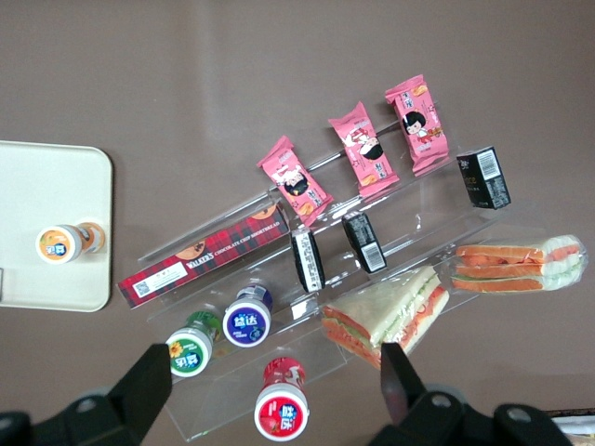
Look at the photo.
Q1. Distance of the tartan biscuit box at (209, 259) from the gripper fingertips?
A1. I estimate 33.3 centimetres.

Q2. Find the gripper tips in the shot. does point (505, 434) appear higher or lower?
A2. In the shot, point (505, 434) appears lower than the gripper tips.

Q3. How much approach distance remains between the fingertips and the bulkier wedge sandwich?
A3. 19.8 centimetres along the approach axis.

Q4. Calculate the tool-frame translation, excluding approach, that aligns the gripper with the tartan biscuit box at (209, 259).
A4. The gripper should go 11.2 centimetres to the left and 3.4 centimetres down.

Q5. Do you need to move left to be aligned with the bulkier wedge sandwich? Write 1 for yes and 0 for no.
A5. 0

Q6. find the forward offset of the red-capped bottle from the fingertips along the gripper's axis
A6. Around 19.1 centimetres to go.

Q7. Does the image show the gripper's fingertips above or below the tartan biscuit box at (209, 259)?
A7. In the image, the gripper's fingertips are below the tartan biscuit box at (209, 259).

